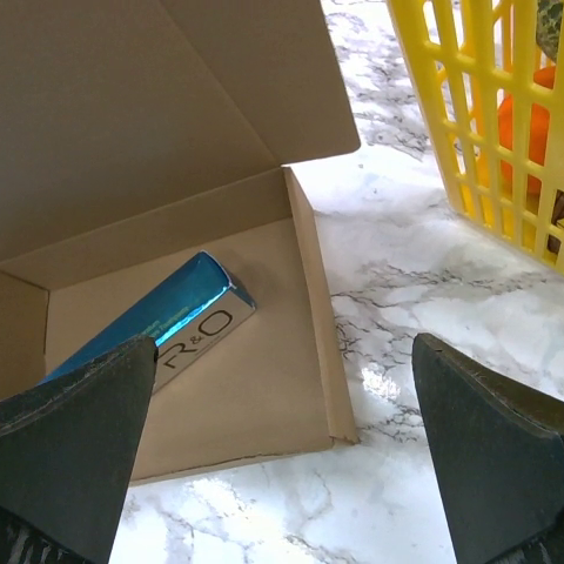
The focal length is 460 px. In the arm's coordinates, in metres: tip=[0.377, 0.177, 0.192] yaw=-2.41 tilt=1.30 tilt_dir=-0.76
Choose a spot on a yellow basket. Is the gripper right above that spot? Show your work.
Yellow basket: pixel (546, 200)
Spot straight below the gripper: (368, 416)
Error right in the picture ~ 0.108 m
Error up in the picture ~ 0.081 m
Picture right, in the arm's axes = (cos(yaw), sin(yaw)) = (cos(-2.41), sin(-2.41)) = (-0.744, -0.668)
Picture up, in the arm's axes = (-sin(yaw), cos(yaw)) = (0.668, -0.744)
Move = error right * picture right + error up * picture up = 0.108 * (-0.744, -0.668) + 0.081 * (0.668, -0.744) = (-0.026, -0.132) m
Target = tip + move = (0.377, 0.177) + (-0.026, -0.132) = (0.351, 0.045) m
Distance to move = sqrt((-0.026)**2 + (-0.132)**2) = 0.135 m
Lined up (within 0.02 m)? 0.135 >= 0.02, so no
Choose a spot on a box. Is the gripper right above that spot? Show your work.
Box: pixel (111, 138)
Spot straight below the gripper: (368, 416)
Error right in the picture ~ -0.103 m
Error up in the picture ~ 0.129 m
Picture right, in the arm's axes = (cos(yaw), sin(yaw)) = (cos(-2.41), sin(-2.41)) = (-0.744, -0.668)
Picture up, in the arm's axes = (-sin(yaw), cos(yaw)) = (0.668, -0.744)
Move = error right * picture right + error up * picture up = -0.103 * (-0.744, -0.668) + 0.129 * (0.668, -0.744) = (0.163, -0.027) m
Target = tip + move = (0.377, 0.177) + (0.163, -0.027) = (0.540, 0.150) m
Distance to move = sqrt(0.163**2 + (-0.027)**2) = 0.165 m
Lined up (within 0.02 m)? 0.165 >= 0.02, so no
